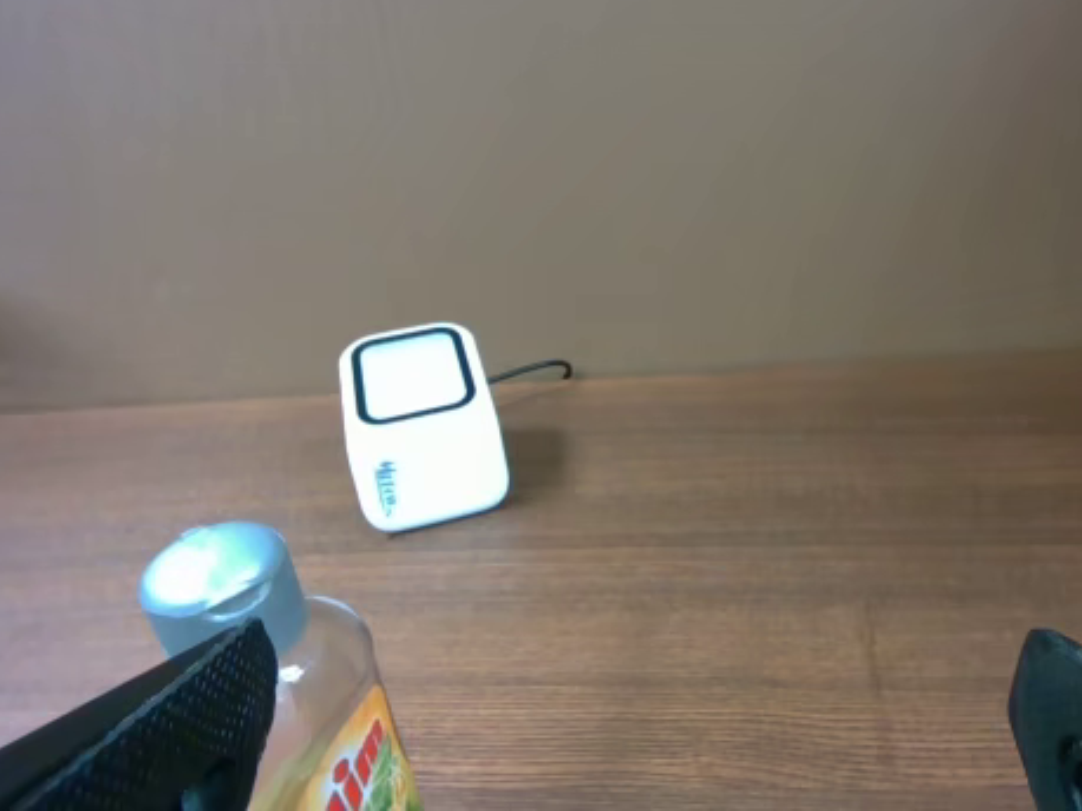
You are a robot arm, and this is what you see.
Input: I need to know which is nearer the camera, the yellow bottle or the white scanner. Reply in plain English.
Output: The yellow bottle is in front.
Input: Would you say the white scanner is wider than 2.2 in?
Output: Yes
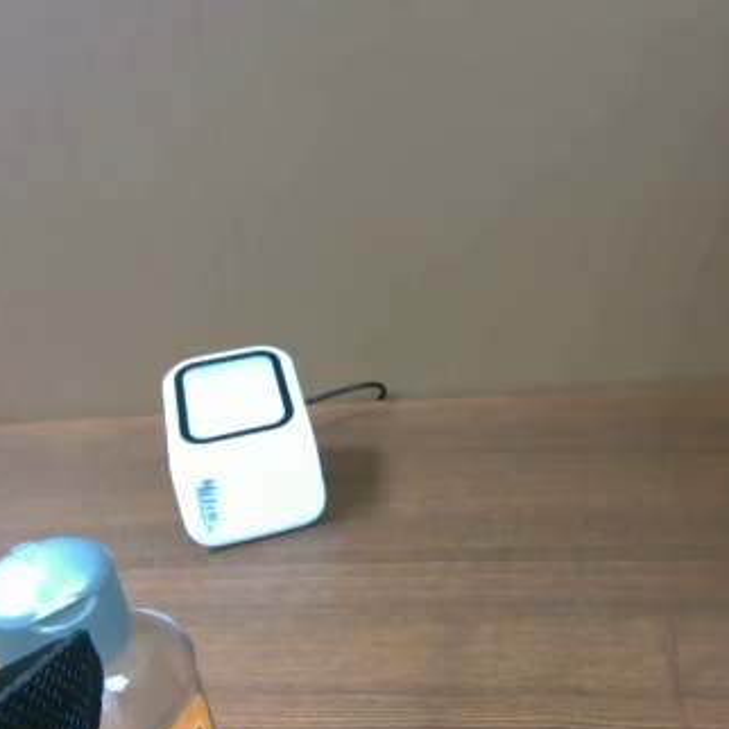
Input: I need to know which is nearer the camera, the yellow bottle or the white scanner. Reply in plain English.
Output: The yellow bottle is in front.
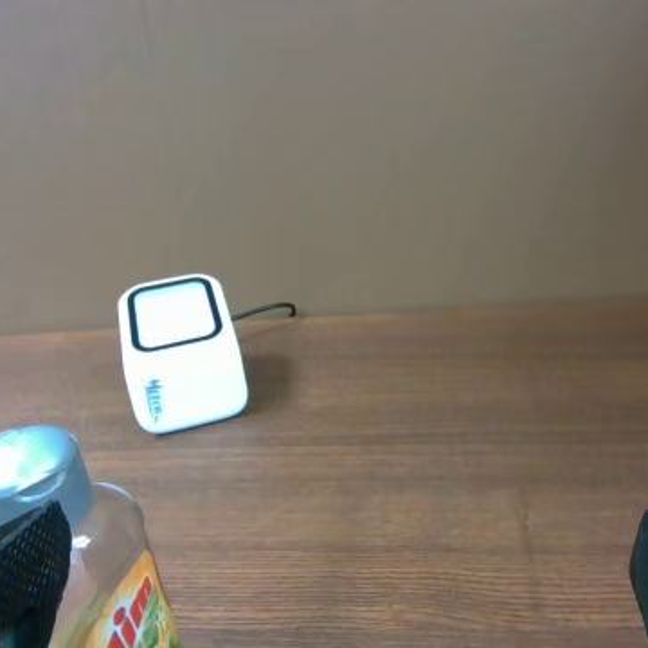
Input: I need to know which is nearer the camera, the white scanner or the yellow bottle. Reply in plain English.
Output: The yellow bottle is in front.
